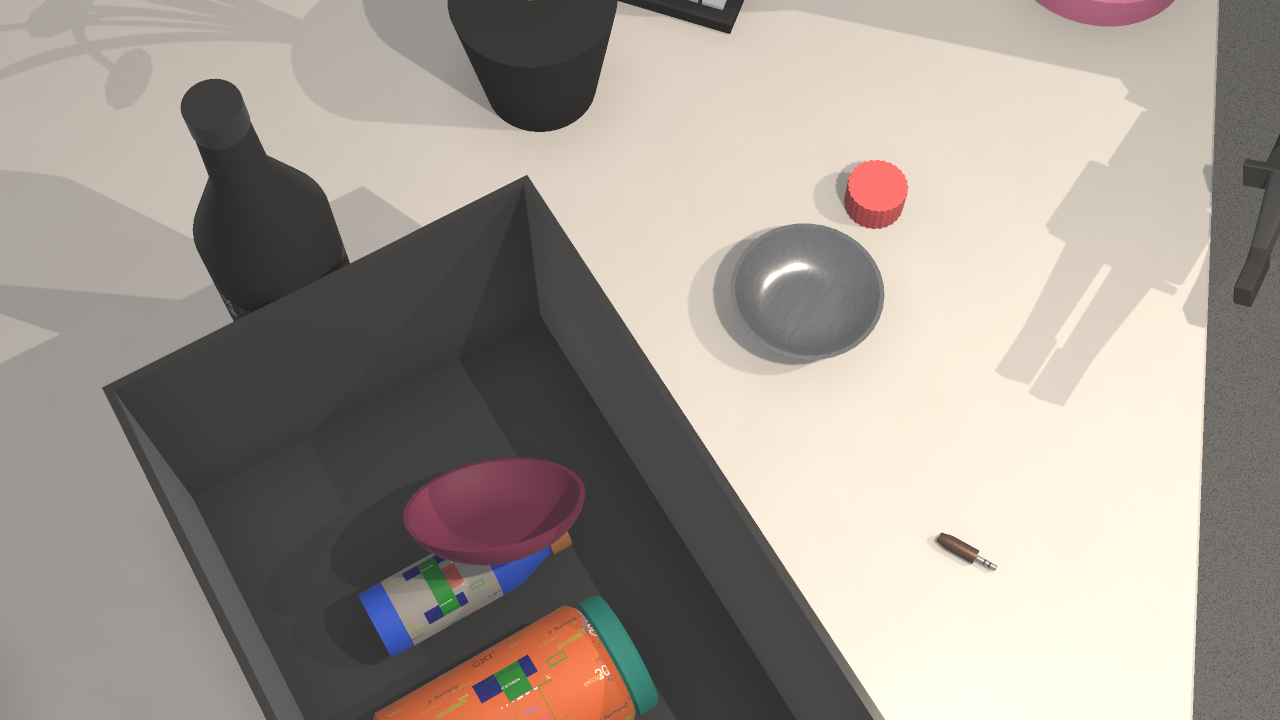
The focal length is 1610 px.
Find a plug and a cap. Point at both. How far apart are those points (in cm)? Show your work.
Plug: at (963, 550), depth ≈ 99.0 cm
Cap: at (875, 194), depth ≈ 108.0 cm
Offset across the image ≈ 23.2 cm
Depth offset = 108.0 - 99.0 = 9.0 cm
Total distance = √(offset across the image² + depth offset²) = √(23.2² + 9.0²) = 24.9 cm
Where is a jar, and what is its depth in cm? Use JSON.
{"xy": [542, 675], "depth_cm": 88.3}
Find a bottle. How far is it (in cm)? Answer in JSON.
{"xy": [442, 594], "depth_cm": 94.2}
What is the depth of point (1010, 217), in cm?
109.9
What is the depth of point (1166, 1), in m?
1.157
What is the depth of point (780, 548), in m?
1.000
